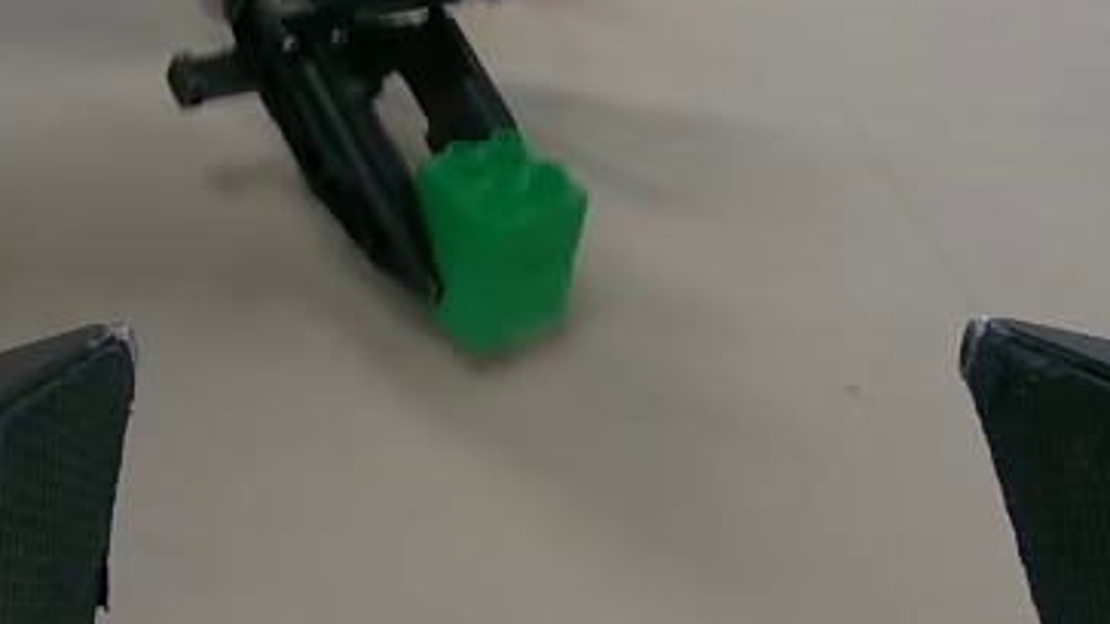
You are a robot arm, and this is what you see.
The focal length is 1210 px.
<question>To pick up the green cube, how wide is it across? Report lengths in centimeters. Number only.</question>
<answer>3.7</answer>
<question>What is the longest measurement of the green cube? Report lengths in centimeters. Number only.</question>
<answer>5.2</answer>
